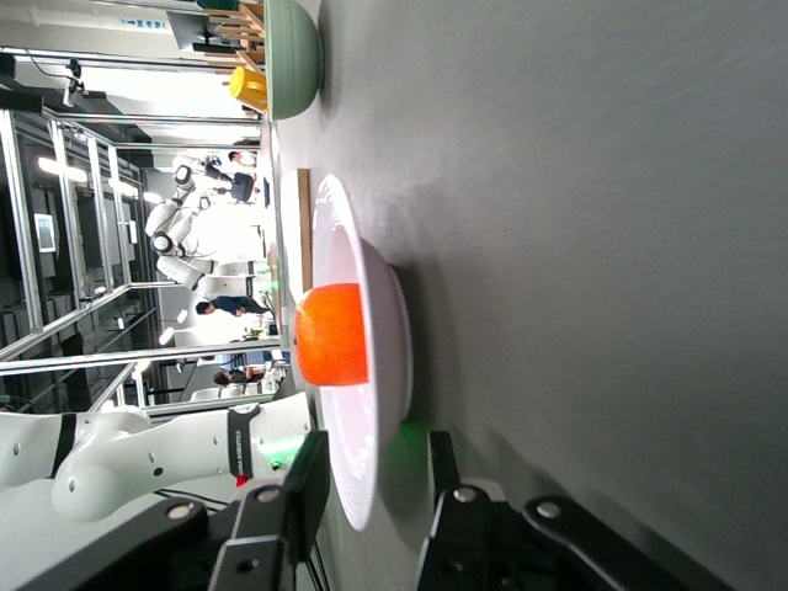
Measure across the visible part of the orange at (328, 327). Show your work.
Actual size ≈ 6.1 cm
Edges: (325, 285), (333, 384)
Size in the image = √((333 − 325)² + (384 − 285)²) = 99 px
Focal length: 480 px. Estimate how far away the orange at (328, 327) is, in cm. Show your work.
Depth = focal length × actual size ÷ size in the image = 480 × 6.1 ÷ 99 = 29.6 cm
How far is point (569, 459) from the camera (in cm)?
13.4
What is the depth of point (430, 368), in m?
0.24
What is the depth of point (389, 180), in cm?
28.6
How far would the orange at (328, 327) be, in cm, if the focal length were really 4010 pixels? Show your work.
Depth = focal length × actual size ÷ size in the image = 4010 × 6.1 ÷ 99 = 247.1 cm
